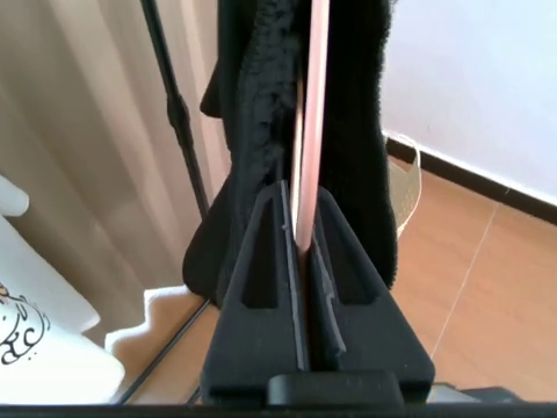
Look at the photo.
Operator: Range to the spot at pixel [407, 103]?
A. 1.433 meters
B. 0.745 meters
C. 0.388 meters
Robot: A. 1.433 meters
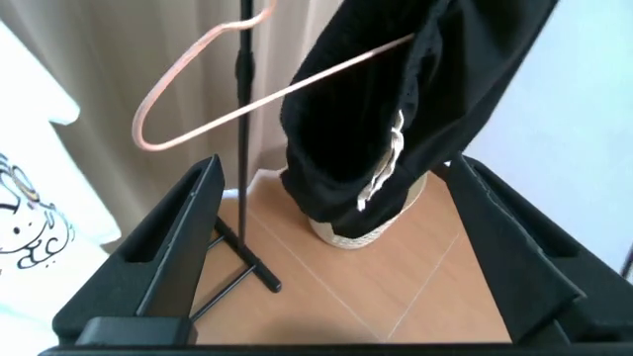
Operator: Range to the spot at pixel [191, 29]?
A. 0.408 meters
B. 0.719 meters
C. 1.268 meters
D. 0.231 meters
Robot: B. 0.719 meters
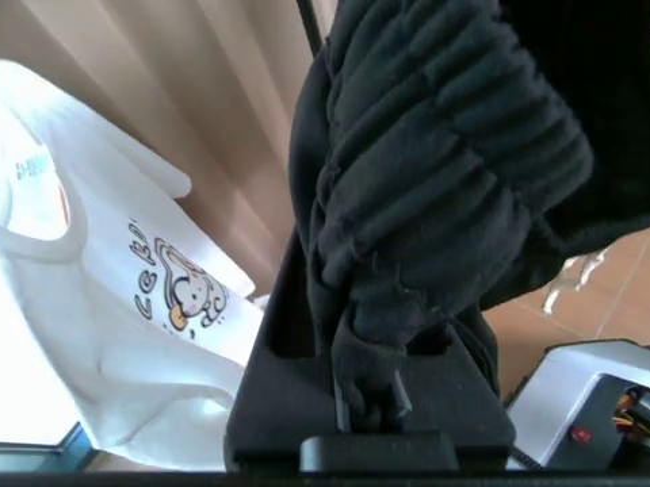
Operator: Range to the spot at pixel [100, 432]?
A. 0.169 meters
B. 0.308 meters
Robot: B. 0.308 meters
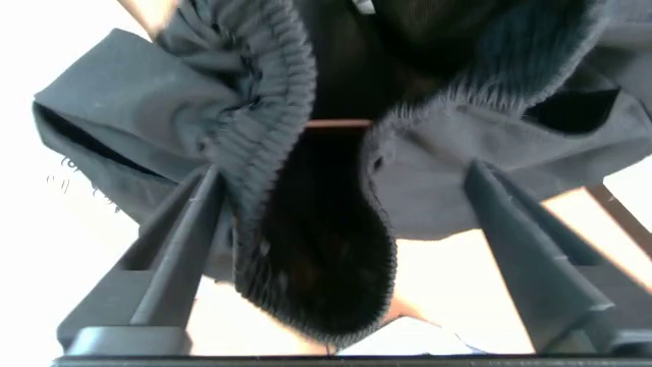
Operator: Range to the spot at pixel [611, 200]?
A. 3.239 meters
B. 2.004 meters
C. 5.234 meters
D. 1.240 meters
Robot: D. 1.240 meters
